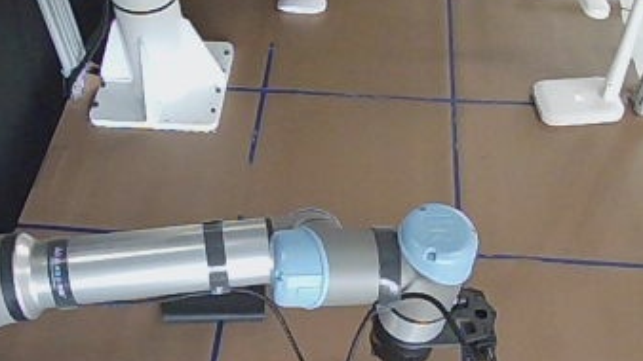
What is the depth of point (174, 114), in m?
1.417
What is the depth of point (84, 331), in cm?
115.0
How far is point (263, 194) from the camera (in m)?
1.318
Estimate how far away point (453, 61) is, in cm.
154.0
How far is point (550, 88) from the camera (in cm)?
145.2
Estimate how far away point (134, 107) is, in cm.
143.0
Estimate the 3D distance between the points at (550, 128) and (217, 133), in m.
0.670
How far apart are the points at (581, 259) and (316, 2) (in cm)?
85.7
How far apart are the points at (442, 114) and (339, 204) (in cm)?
32.1
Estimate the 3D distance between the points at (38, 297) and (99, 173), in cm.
65.8
